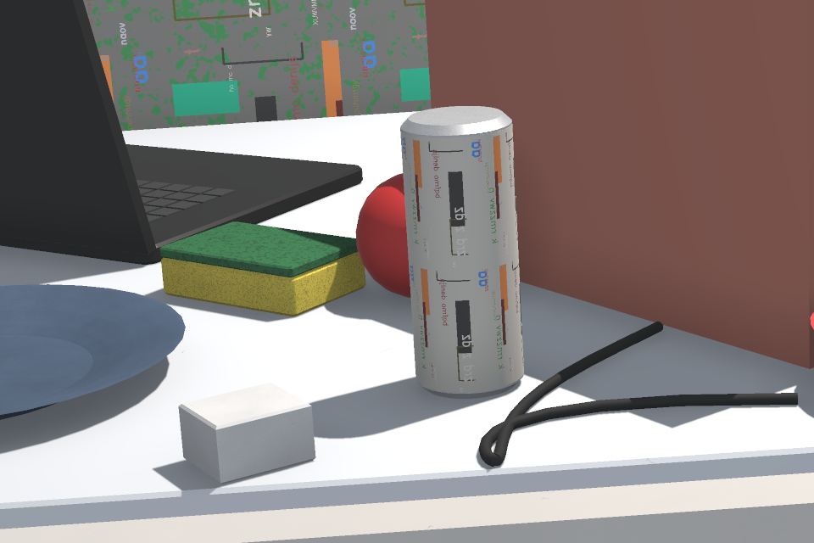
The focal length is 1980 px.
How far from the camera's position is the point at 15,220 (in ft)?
4.168

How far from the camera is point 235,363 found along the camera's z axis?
1.026 meters

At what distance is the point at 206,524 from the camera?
512 mm

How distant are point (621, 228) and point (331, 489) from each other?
27.2 cm

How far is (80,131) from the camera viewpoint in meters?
1.193

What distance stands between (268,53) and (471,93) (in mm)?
512

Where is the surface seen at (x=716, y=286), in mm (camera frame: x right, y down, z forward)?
(157, 8, 1006)

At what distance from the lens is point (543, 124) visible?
1.092 metres

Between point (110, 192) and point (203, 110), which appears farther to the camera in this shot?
point (203, 110)

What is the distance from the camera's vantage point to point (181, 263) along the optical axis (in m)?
1.141

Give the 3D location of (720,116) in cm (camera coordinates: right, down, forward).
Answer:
(15.5, -7.6, 97.8)

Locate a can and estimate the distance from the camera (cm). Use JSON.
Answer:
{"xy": [463, 250], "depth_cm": 92.8}

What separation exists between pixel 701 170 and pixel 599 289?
11.4 centimetres

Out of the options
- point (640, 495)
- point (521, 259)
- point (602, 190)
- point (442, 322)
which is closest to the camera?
point (640, 495)

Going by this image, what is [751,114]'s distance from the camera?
3.149ft

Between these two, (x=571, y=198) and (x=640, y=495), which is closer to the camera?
(x=640, y=495)

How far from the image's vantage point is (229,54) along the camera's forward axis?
5.323 feet

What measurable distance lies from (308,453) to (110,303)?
25.0cm
